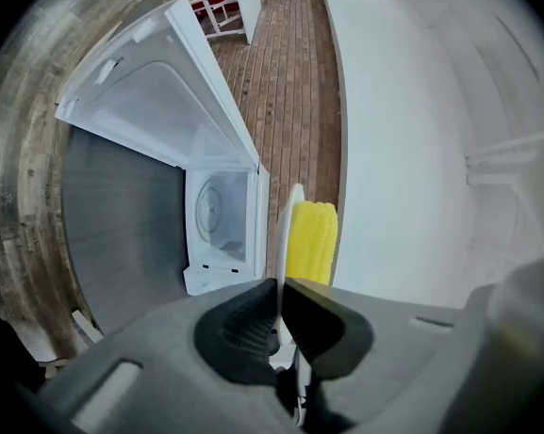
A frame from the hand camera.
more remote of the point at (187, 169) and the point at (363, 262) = The point at (363, 262).
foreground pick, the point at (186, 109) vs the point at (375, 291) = The point at (186, 109).
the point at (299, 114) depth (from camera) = 768 millimetres.
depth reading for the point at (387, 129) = 619 millimetres.
